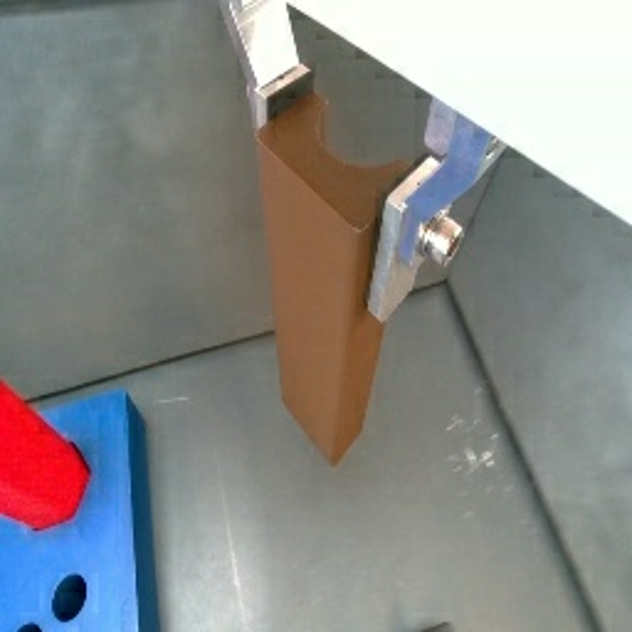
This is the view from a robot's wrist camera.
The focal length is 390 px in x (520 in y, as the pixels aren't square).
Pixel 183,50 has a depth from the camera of 290mm.
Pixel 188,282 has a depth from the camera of 329mm.
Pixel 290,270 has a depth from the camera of 161mm.
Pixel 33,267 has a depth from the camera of 295mm.
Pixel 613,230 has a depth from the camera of 297mm.
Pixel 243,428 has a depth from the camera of 328mm.
